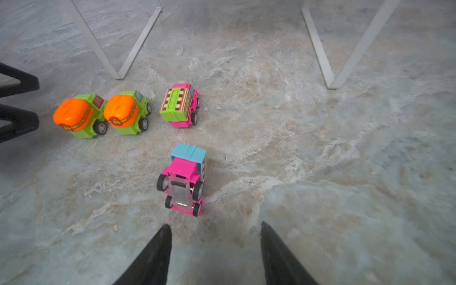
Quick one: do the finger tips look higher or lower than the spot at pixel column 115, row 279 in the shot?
In the shot, the finger tips appear higher than the spot at pixel column 115, row 279.
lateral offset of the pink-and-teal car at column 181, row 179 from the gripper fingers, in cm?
Probably 2.2 cm to the left.
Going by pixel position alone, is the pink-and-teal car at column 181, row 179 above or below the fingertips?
The pink-and-teal car at column 181, row 179 appears above the fingertips in the camera image.
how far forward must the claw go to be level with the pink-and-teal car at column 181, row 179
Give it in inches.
1.0 in along the approach axis.
